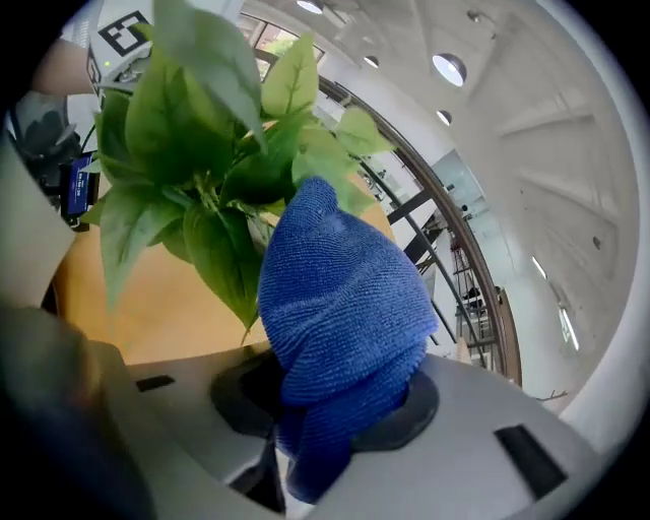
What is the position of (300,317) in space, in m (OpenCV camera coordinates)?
(-0.012, 0.025, 0.066)

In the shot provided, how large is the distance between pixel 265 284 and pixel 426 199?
842mm

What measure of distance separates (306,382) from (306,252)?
6.1 centimetres

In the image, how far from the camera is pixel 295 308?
68mm

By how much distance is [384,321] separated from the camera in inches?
2.40

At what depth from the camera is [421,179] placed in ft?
2.00

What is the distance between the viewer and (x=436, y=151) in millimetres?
3398

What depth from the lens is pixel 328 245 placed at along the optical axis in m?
0.08

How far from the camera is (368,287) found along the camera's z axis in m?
0.07

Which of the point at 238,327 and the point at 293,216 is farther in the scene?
the point at 238,327

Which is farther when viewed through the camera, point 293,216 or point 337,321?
point 293,216

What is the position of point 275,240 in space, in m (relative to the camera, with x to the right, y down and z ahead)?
(-0.029, -0.012, 0.084)

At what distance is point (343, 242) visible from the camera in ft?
0.27

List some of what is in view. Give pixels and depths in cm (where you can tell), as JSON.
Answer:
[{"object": "leaves", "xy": [204, 174]}, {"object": "cloth", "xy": [340, 306], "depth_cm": 6.5}]

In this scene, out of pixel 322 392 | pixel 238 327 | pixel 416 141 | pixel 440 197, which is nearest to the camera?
pixel 322 392

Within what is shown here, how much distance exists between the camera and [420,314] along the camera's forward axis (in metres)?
0.06

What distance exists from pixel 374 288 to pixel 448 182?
19.128 ft

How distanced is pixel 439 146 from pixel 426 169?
4.85 metres
